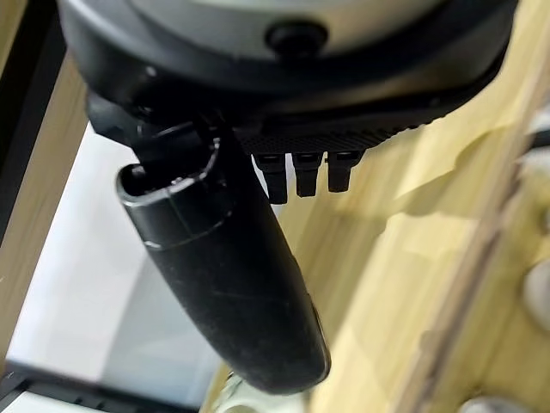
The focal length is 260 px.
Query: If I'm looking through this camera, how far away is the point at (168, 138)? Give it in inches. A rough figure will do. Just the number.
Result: 2
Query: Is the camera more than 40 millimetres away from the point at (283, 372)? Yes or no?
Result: Yes
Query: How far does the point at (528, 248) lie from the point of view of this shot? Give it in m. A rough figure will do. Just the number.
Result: 0.15
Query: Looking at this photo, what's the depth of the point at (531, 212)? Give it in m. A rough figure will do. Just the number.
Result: 0.14
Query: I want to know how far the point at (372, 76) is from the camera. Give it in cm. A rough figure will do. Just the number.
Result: 5
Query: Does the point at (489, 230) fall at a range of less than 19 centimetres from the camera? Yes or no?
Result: Yes
